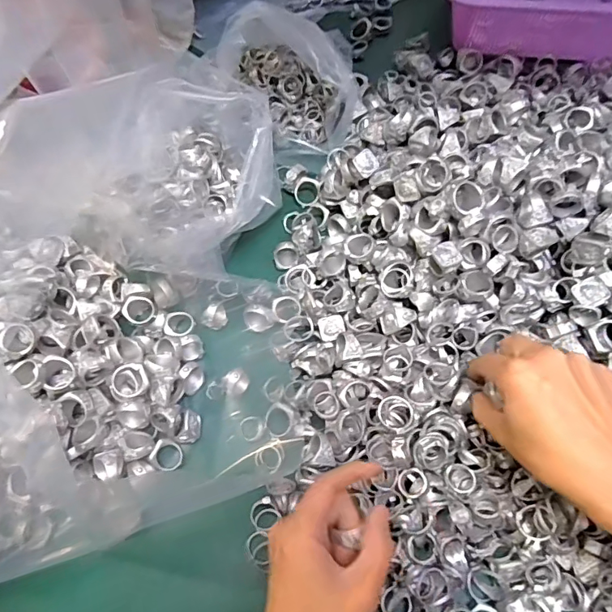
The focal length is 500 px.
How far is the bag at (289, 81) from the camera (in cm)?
49.1
